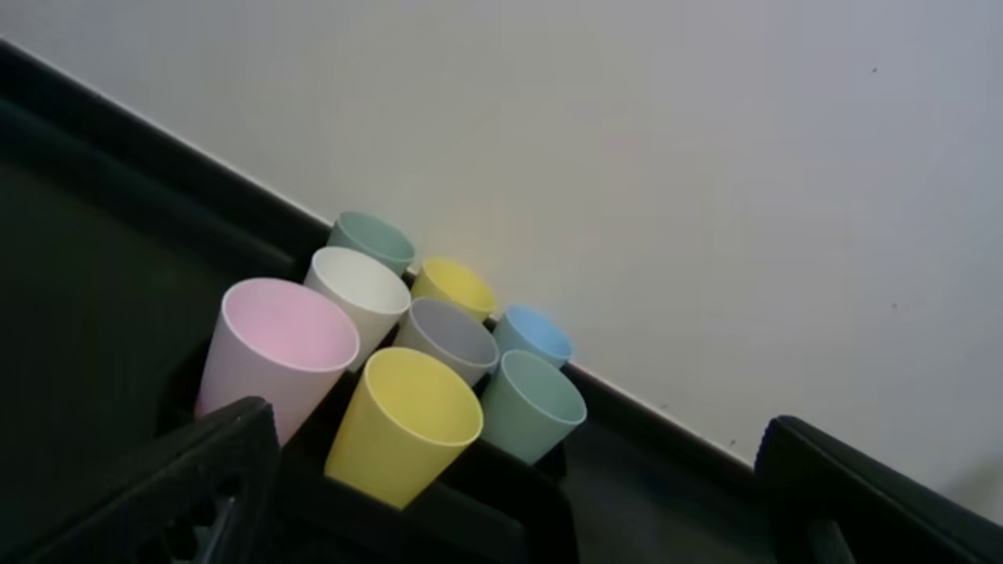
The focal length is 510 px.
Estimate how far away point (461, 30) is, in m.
0.433
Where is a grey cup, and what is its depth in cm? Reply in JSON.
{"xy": [447, 326], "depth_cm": 40.1}
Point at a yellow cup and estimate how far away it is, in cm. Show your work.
Pixel: (392, 461)
Edge pixels: (379, 499), (438, 361)
Size in the image = √((438 − 379)² + (499 − 361)²) = 150 px
Real size ≈ 8.7 cm
Distance = focal length × real size / size in the image = 510 × 8.7 / 150 = 29.6 cm
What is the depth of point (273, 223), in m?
0.479
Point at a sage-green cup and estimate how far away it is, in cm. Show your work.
Pixel: (521, 406)
Edge pixels: (488, 386), (571, 430)
Size in the image = √((571 − 488)² + (430 − 386)²) = 94 px
Real size ≈ 6.7 cm
Distance = focal length × real size / size in the image = 510 × 6.7 / 94 = 36.4 cm
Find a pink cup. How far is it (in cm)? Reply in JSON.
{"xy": [273, 329], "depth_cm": 30.4}
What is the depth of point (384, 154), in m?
0.470
